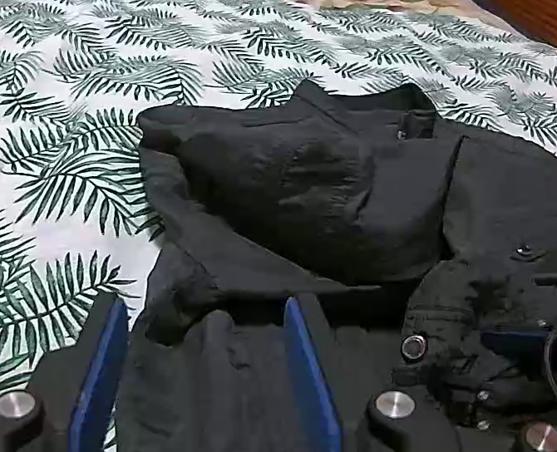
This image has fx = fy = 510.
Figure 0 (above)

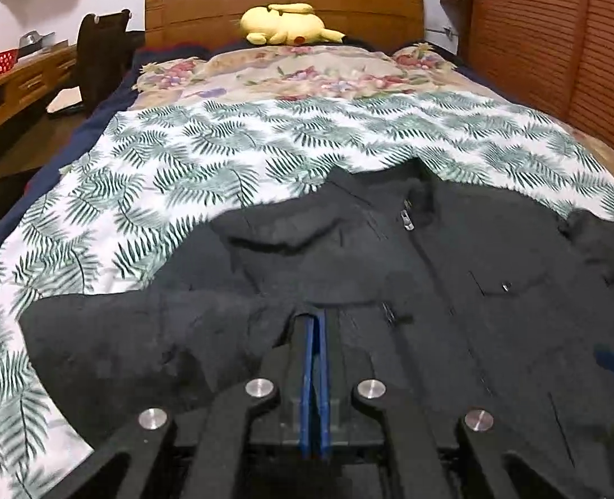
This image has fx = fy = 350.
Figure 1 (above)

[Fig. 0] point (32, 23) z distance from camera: 63.8 centimeters
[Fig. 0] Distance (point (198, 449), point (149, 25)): 66.2 centimeters
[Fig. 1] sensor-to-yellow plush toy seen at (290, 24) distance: 127.8 centimeters
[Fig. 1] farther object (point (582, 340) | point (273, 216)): point (273, 216)
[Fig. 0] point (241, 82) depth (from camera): 61.5 centimeters
